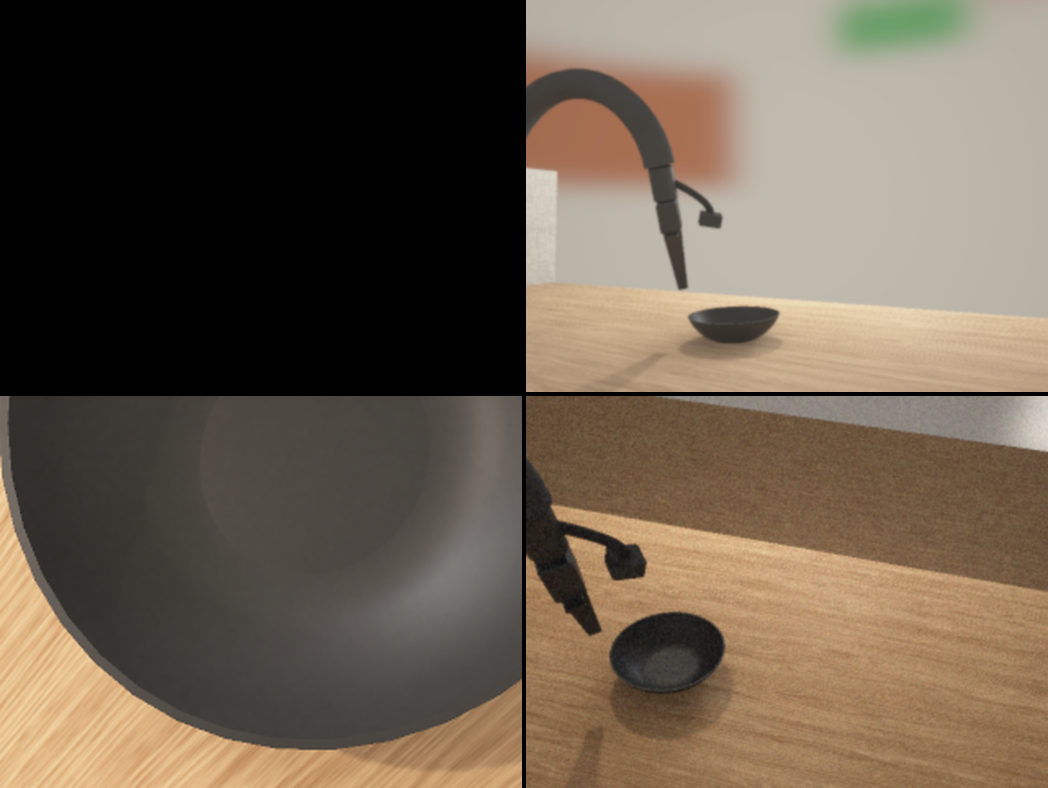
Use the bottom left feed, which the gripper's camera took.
<question>What's the range from the camera to the bowl located at (340, 454)? I need it in meters. Digits only.</question>
<answer>0.200</answer>
<question>Which has the larger depth value, point (231, 533) or point (423, 712)?</question>
<answer>point (231, 533)</answer>
<question>In three-dimensional space, how far apart are the bowl located at (340, 454) and point (221, 542)? I need it in meters. Digits only.</question>
<answer>0.045</answer>
<question>What distance is point (153, 750) from the camera at? I need it in meters. Digits only.</question>
<answer>0.208</answer>
<question>How far back from the lens is point (153, 482)? I need it in meters. Digits only.</question>
<answer>0.203</answer>
<question>how far point (153, 482) from point (231, 533)
I need it in meters. Digits only.</question>
<answer>0.030</answer>
<question>Point (153, 750) is how far from point (423, 712)? I need it in meters. Digits only.</question>
<answer>0.099</answer>
